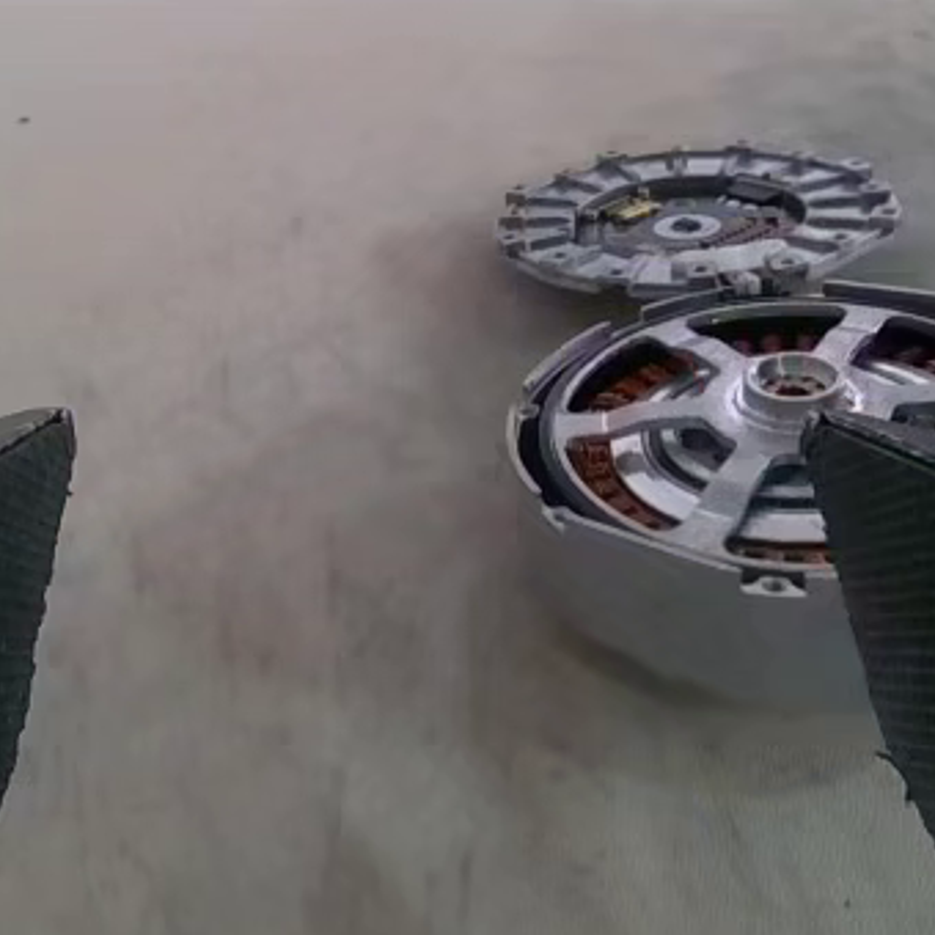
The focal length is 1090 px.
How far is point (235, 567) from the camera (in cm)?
19.6
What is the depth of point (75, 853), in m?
0.157
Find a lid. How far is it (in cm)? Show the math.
Location: (741, 218)
Endpoints: (498, 234), (899, 210)
Size in pixels = √((899 - 498)² + (234 - 210)²) = 402 px
Actual size ≈ 8.7 cm
Distance from the camera = focal length × actual size / size in pixels = 1090 × 8.7 / 402 = 23.6 cm
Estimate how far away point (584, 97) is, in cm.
32.3
